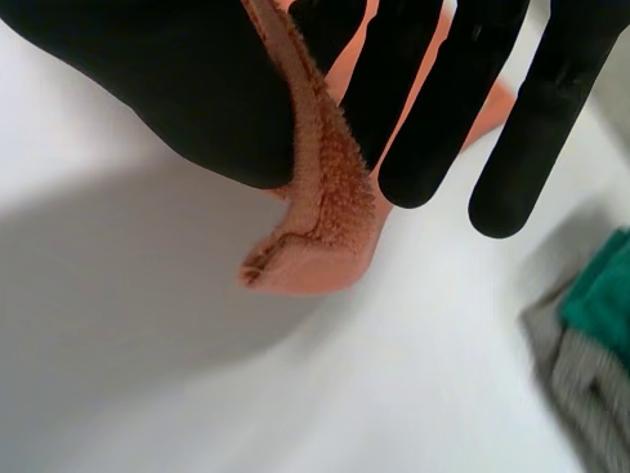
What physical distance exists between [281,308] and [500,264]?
17.0 centimetres

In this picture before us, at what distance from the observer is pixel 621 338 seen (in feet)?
0.851

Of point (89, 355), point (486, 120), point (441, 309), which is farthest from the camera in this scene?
point (486, 120)

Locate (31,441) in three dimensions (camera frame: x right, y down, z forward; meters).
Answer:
(-0.078, 0.057, 0.146)

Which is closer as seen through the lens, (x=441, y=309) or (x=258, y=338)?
(x=258, y=338)

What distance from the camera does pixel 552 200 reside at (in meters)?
0.403

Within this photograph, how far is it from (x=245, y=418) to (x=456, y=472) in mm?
110

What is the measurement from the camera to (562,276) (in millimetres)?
360

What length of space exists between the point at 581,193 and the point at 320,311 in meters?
0.338

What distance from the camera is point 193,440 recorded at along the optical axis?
171 mm

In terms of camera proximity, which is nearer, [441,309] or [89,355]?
[89,355]

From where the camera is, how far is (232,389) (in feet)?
0.608

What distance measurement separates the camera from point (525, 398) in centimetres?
27.9

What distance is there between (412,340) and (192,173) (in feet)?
0.425

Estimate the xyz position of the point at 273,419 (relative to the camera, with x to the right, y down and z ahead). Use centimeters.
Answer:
(-1.5, 6.7, 19.0)

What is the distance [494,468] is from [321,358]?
0.361 ft

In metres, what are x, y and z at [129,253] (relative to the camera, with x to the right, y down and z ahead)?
(-0.065, 0.006, 0.183)

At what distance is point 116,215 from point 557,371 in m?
0.239

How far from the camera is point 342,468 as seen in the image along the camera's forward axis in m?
0.198

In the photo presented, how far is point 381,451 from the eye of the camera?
0.212 meters

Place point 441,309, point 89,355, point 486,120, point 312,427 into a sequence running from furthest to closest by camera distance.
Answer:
point 486,120 → point 441,309 → point 312,427 → point 89,355

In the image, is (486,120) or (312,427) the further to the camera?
(486,120)

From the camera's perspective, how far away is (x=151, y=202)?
0.196 metres
